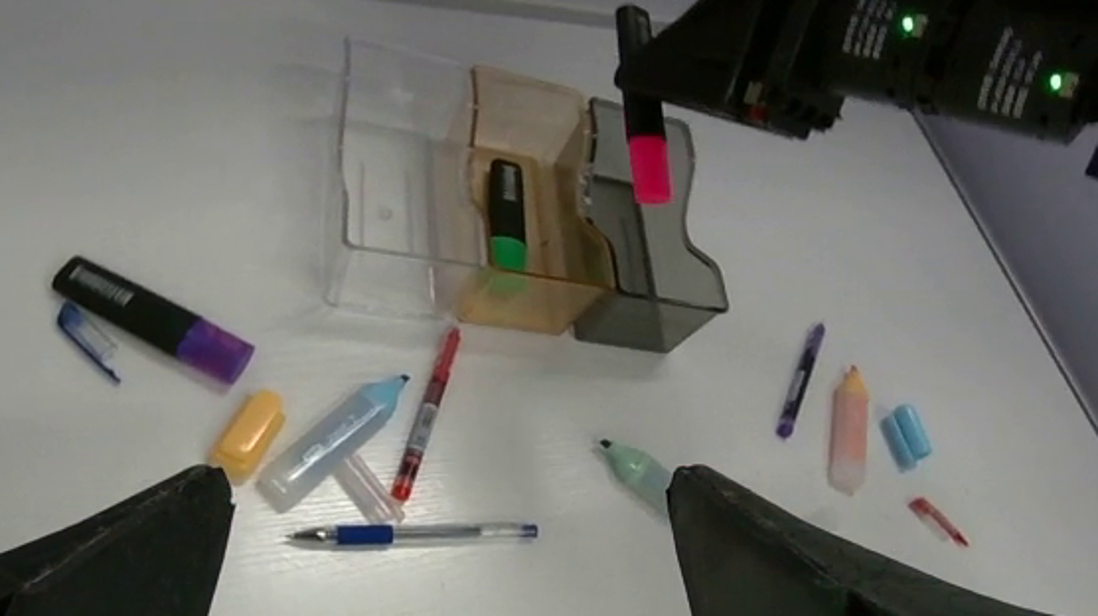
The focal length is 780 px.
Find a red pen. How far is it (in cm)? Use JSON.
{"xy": [435, 393], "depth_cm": 44.5}
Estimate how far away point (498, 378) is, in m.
0.47
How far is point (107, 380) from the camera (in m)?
0.39
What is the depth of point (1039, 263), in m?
0.75
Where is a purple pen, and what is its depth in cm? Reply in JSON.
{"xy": [798, 385], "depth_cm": 55.5}
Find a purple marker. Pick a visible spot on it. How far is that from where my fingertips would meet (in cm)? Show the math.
Where the fingertips would meet: pixel (447, 480), depth ≈ 14.9 cm
Purple marker: pixel (119, 301), depth ≈ 39.7 cm
Ahead = object depth - fingertip depth = 39.7 - 14.9 = 24.8 cm
Right of the fingertips ≈ -17.9 cm
Down from the fingertips ≈ -6.5 cm
Straight-line distance = sqrt(ahead^2 + right^2 + down^2) = sqrt(24.8^2 + (-17.9)^2 + (-6.5)^2) = 31.3 cm
